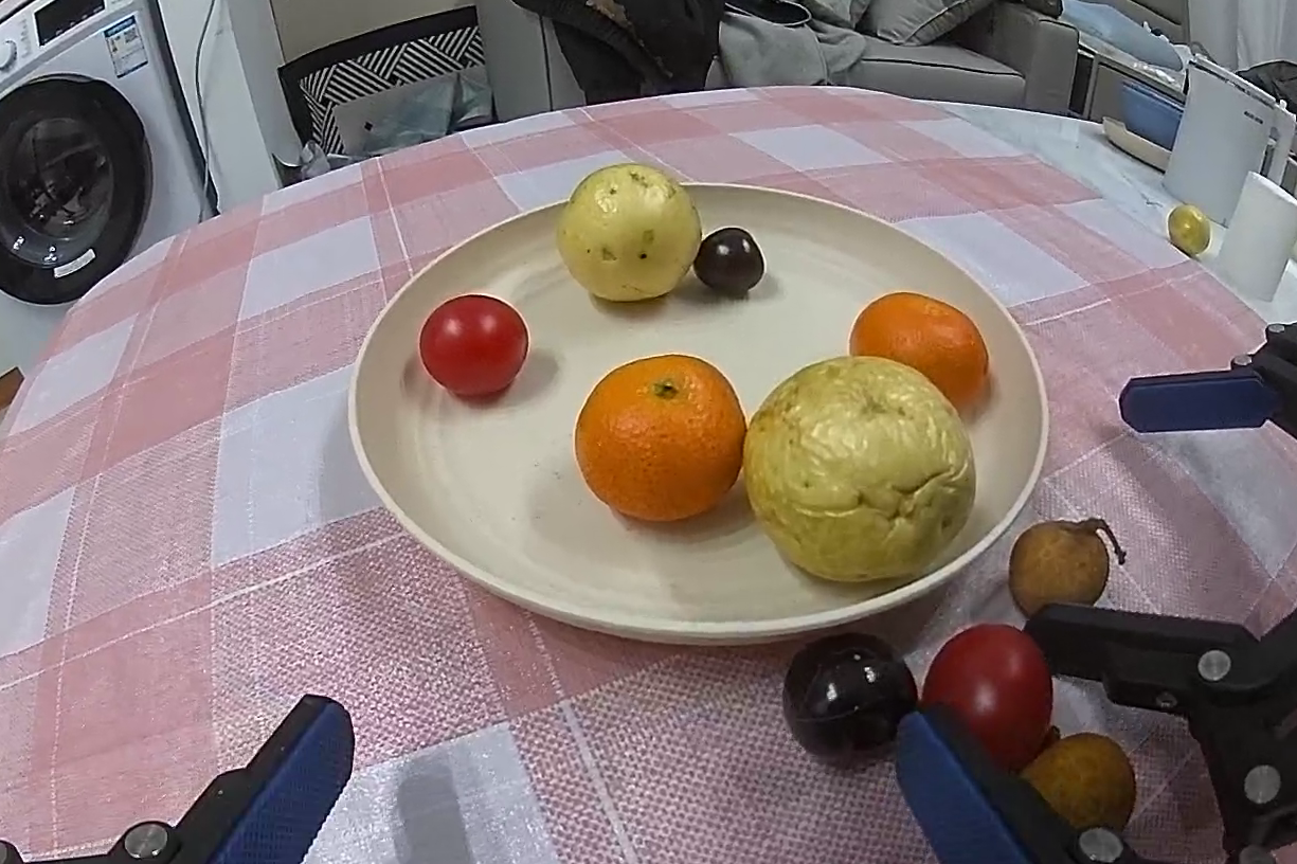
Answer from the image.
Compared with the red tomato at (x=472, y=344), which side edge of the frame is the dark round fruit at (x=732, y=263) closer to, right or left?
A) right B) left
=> A
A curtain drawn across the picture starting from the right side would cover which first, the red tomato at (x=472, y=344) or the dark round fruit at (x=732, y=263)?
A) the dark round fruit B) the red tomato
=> A
